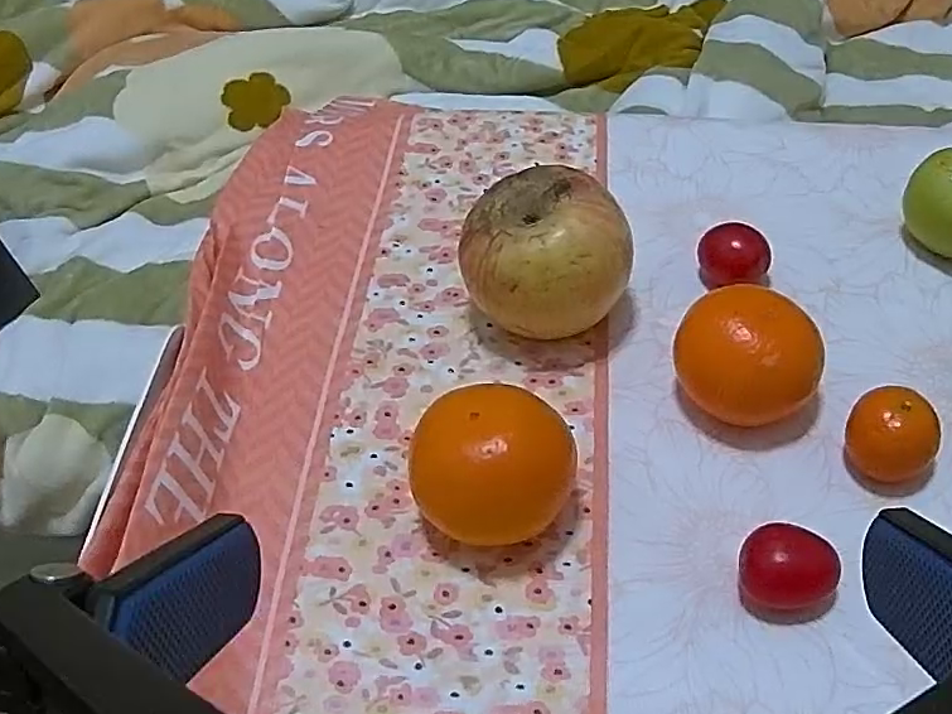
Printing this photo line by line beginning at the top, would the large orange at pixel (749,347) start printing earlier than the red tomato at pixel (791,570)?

yes

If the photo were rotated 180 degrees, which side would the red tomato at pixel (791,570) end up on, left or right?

left

